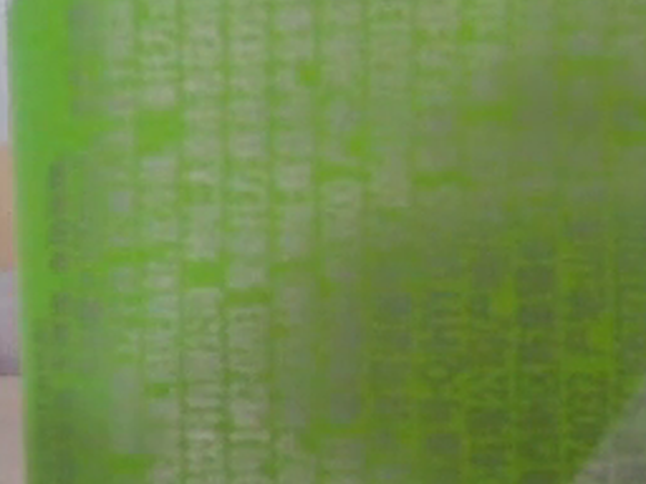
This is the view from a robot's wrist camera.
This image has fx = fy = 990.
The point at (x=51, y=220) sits 0.060 metres from the camera.
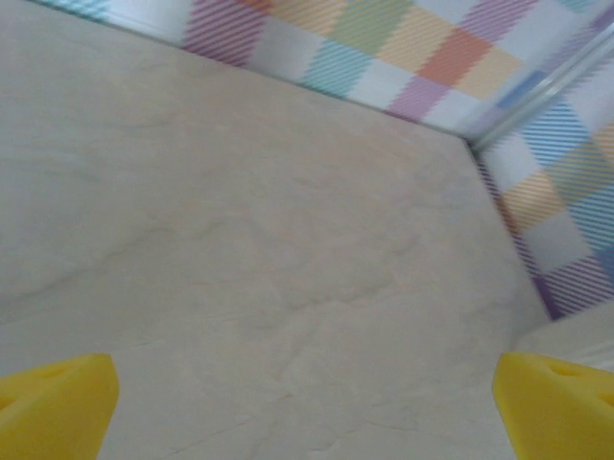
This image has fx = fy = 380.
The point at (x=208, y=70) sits 0.482 metres from the camera.
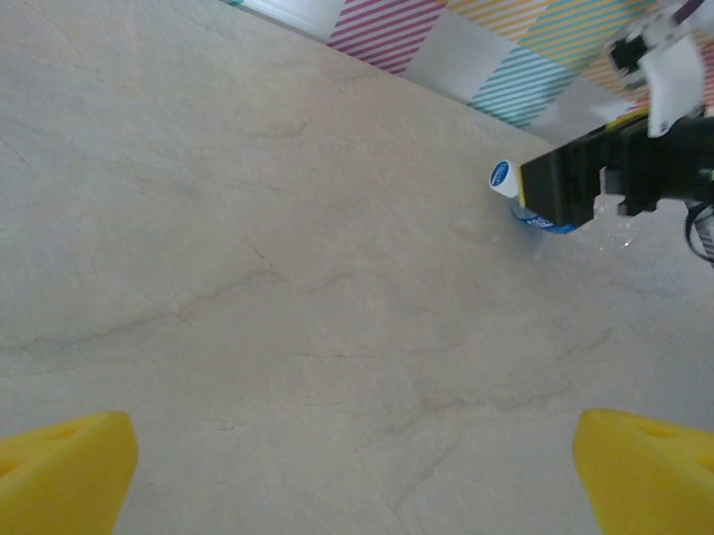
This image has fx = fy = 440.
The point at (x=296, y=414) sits 0.263 metres from the camera.
